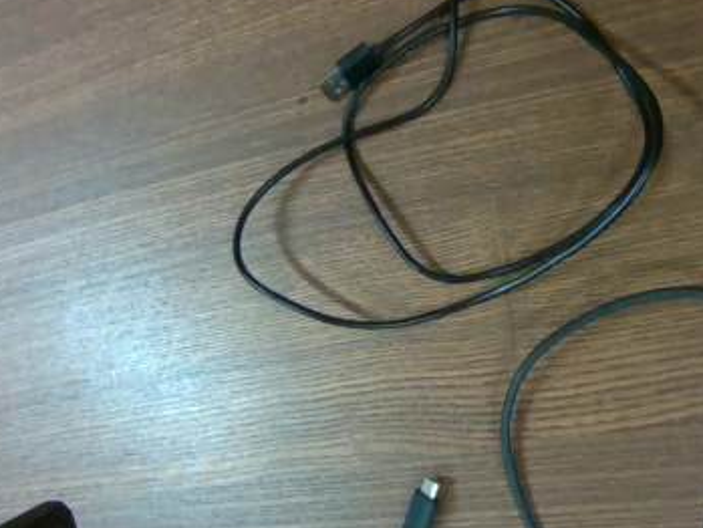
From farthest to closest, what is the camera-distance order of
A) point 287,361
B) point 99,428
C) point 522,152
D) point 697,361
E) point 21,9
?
point 21,9 → point 99,428 → point 287,361 → point 522,152 → point 697,361

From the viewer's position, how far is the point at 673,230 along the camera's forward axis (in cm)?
25.1

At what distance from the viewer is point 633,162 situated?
26.1 centimetres

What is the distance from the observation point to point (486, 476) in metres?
0.263

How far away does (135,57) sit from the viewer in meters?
0.355

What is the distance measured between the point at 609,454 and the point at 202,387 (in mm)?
186

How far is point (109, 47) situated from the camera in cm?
36.2

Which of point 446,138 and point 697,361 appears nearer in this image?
point 697,361

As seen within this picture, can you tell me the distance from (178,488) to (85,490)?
5.4 cm

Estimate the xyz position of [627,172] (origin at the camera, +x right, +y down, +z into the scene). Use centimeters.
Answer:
(11.3, -3.7, 26.1)

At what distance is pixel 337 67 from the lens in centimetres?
30.1

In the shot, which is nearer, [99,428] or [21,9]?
[99,428]

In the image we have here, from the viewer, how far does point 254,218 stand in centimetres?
31.8

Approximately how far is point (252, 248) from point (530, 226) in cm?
13.0

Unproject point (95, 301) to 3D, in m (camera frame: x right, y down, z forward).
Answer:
(-0.131, 0.019, 0.344)

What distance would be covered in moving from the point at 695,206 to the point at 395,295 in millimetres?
128

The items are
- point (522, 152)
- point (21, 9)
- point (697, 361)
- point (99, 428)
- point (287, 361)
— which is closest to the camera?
point (697, 361)

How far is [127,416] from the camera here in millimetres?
328

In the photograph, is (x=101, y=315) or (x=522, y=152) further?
(x=101, y=315)

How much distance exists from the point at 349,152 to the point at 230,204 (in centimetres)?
6.5

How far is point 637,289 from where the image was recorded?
253mm

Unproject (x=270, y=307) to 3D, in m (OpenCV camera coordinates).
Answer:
(-0.037, 0.020, 0.308)

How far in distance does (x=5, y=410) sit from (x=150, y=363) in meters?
0.094
